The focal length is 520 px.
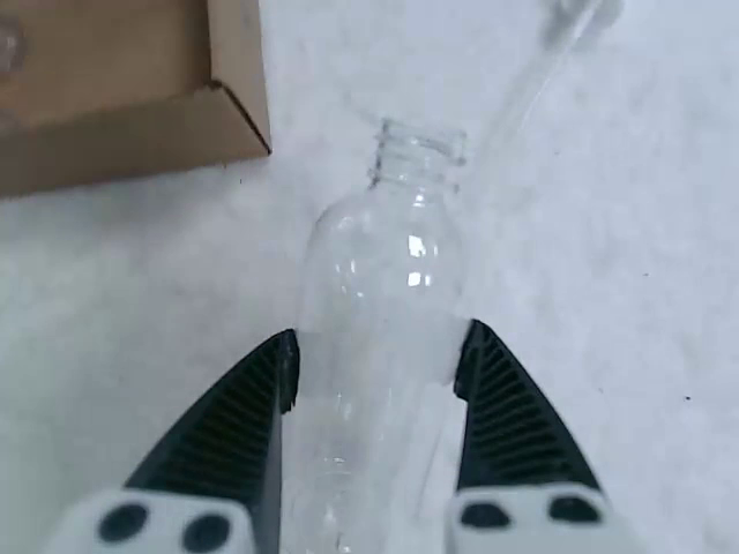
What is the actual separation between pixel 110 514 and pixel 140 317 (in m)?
0.142

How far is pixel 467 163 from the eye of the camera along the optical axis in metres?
0.203

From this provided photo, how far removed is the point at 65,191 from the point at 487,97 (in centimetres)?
17.8

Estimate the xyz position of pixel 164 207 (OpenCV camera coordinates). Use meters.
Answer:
(-0.088, -0.029, 0.212)

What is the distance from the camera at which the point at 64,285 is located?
209 mm

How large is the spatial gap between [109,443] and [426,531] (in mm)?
118

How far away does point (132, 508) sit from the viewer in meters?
0.073

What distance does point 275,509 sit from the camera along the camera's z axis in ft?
0.291

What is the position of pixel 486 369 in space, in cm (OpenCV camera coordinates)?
(2.3, 2.0, 11.4)

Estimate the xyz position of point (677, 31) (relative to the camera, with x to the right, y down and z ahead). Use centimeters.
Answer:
(11.9, -9.8, 20.8)

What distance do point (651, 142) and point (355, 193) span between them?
0.114 m

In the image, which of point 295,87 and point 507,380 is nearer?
point 507,380

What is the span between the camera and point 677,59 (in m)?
0.205

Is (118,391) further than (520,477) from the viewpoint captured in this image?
Yes

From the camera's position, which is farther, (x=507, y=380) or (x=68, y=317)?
(x=68, y=317)

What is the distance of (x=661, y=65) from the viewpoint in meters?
0.205

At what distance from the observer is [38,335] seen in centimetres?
20.4

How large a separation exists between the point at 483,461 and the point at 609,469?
108 mm

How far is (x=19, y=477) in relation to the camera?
0.191 metres

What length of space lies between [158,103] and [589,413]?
0.172 m

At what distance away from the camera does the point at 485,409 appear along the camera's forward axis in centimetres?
10.2
